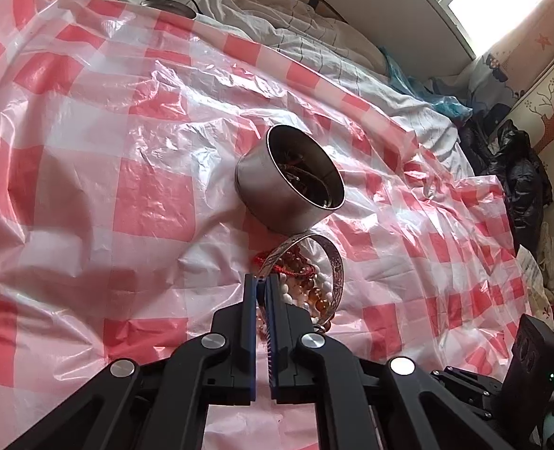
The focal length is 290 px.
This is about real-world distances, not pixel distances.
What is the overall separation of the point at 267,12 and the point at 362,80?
29.5 cm

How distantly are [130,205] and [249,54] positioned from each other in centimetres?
35.0

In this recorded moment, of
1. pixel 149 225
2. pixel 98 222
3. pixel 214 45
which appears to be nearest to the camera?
pixel 98 222

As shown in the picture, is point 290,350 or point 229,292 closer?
point 290,350

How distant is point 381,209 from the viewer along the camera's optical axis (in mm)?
412

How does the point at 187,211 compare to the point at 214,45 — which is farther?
the point at 214,45

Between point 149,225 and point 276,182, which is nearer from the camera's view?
point 149,225

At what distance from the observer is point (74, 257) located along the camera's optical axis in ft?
0.448

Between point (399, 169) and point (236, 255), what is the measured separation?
480 millimetres

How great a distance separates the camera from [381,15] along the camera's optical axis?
2.808ft

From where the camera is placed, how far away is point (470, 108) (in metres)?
1.048

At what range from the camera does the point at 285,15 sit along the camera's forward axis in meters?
0.615

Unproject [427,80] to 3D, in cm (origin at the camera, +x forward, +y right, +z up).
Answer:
(114.5, 74.2, 67.9)

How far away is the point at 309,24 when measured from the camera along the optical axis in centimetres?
66.0

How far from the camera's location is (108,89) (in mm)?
200

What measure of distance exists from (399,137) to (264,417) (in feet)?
1.827

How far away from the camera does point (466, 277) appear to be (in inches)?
18.05

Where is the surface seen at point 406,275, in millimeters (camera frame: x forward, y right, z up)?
(323, 155, -61)

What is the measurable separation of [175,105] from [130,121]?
0.193 ft

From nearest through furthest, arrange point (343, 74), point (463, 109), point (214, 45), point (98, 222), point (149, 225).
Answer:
1. point (98, 222)
2. point (149, 225)
3. point (214, 45)
4. point (343, 74)
5. point (463, 109)

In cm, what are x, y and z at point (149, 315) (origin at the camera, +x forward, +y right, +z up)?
(16.2, -7.7, -5.7)

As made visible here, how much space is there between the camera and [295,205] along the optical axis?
24.0 centimetres

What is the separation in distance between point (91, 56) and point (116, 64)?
30 mm
